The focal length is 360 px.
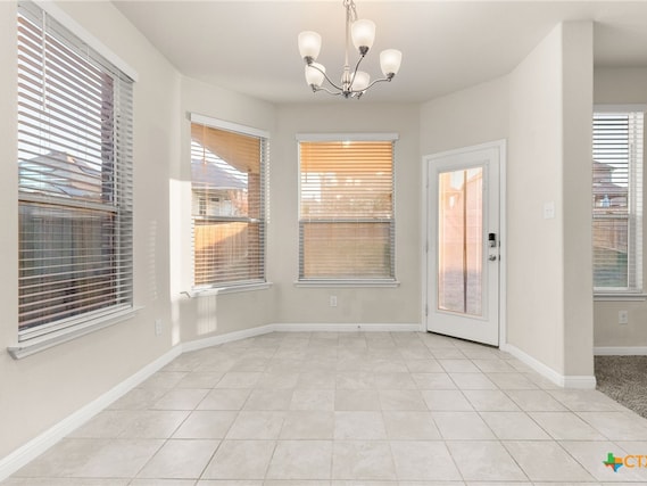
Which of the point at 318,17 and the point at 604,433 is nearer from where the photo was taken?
the point at 604,433

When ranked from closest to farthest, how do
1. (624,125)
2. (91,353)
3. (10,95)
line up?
(10,95), (91,353), (624,125)

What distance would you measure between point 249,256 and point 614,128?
381 centimetres

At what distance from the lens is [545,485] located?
60.9 inches

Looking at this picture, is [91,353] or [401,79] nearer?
[91,353]

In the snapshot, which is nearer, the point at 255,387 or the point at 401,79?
the point at 255,387

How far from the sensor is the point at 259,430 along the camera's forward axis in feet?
6.71

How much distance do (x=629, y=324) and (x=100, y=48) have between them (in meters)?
4.81

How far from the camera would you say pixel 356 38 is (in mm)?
2080

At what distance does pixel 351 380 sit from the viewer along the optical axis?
9.03 feet

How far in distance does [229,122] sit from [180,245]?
137 cm

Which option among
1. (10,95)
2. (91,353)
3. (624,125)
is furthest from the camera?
(624,125)

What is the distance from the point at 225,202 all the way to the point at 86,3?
1.91m

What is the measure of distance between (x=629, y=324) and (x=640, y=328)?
108 millimetres

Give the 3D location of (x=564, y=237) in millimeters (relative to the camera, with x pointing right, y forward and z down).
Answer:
(1761, 2585, -41)

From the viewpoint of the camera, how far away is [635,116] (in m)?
3.27

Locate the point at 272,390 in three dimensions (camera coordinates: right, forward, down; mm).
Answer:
(-359, 2583, 1046)

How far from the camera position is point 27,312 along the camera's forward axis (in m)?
1.85

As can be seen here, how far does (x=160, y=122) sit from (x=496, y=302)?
11.5 ft

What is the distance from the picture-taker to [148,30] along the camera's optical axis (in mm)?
2777

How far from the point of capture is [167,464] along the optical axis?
1.76 meters

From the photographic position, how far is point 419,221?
13.7 feet

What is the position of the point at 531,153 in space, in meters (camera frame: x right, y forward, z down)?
(1.77, 3.02, -0.76)
